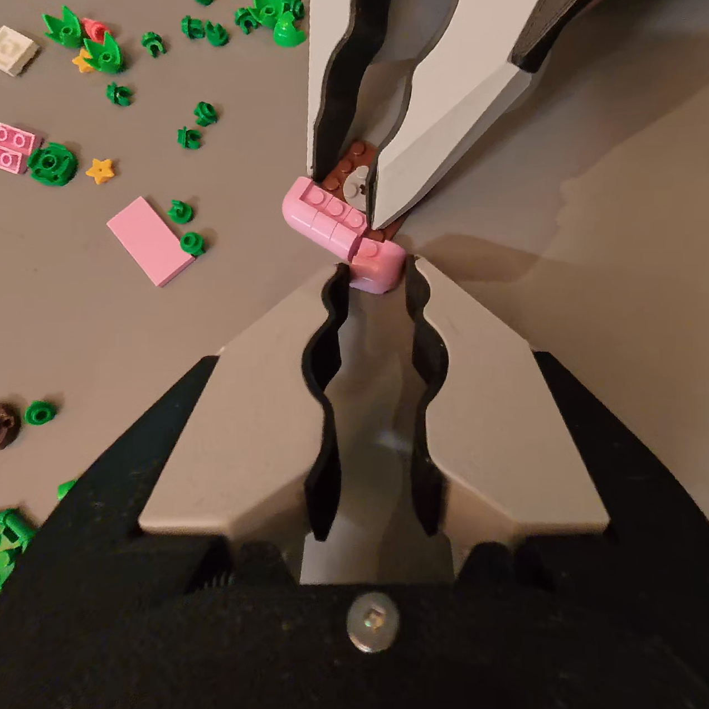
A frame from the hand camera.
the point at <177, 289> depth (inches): 6.3
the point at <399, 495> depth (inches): 5.6
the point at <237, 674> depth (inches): 2.0
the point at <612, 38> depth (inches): 6.0
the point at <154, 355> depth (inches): 6.2
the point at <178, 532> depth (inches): 2.7
